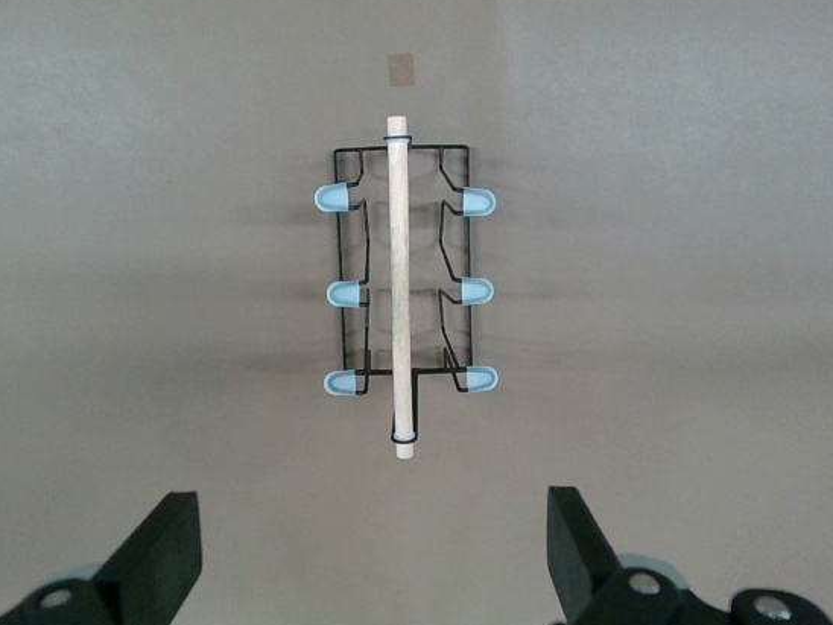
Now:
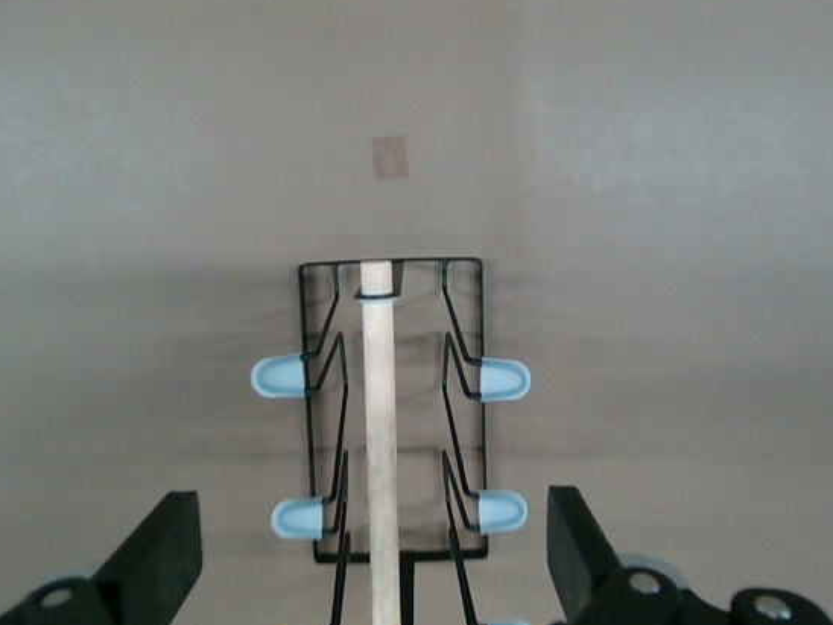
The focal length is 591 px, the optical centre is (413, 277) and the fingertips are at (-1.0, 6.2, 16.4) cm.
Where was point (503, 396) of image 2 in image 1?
[478, 213]
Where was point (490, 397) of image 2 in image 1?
[470, 214]
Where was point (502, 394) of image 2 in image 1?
[477, 212]
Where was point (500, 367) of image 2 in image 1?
[475, 194]
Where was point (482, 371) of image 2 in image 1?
[464, 199]
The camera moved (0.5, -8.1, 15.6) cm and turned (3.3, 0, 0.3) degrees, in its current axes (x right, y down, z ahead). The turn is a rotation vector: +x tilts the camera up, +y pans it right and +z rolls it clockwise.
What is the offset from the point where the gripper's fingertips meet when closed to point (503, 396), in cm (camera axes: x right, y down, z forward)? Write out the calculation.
Match in image 1: (478, 213)
Lens distortion: small
With the camera's turn undone = (478, 213) rotated by (-3.3, 0, -0.3) degrees = (477, 247)
Shift in y = 247 − 396 = -149 px
Pixels from centre = 247 − 277 = -30 px
Depth = (focal length × move down − pixels from centre × move ahead) / shift = (591 × (-8.1) − (-30) × 15.6) / (-149) = (-4787.1 − (-468)) / (-149) = -4319.1 / (-149) = 29.0 cm
Right of the camera = (x − centre x) × depth / focal length = (503 − 413) × 29.0 / 591 = 4.4 cm
Down from the camera = (y − centre y) × depth / focal length = (396 − 277) × 29.0 / 591 = 5.8 cm
Offset = (right, down, depth) − fingertips = (4.4, 5.8, 29.0) − (-1.0, 6.2, 16.4) = (5.4, -0.4, 12.6) cm
Is that point where the fingertips would close? no
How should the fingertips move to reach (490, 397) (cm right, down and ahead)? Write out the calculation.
Match in image 1: (470, 214)
Lens distortion: small
With the camera's turn undone = (470, 214) rotated by (-3.3, 0, -0.3) degrees = (470, 248)
Shift in y = 248 − 397 = -149 px
Pixels from centre = 248 − 277 = -29 px
Depth = (focal length × move down − pixels from centre × move ahead) / shift = (591 × (-8.1) − (-29) × 15.6) / (-149) = (-4787.1 − (-452.4)) / (-149) = -4334.7 / (-149) = 29.1 cm
Right of the camera = (x − centre x) × depth / focal length = (490 − 413) × 29.1 / 591 = 3.8 cm
Down from the camera = (y − centre y) × depth / focal length = (397 − 277) × 29.1 / 591 = 5.9 cm
Offset = (right, down, depth) − fingertips = (3.8, 5.9, 29.1) − (-1.0, 6.2, 16.4) = (4.8, -0.3, 12.7) cm
Is that point where the fingertips would close? no
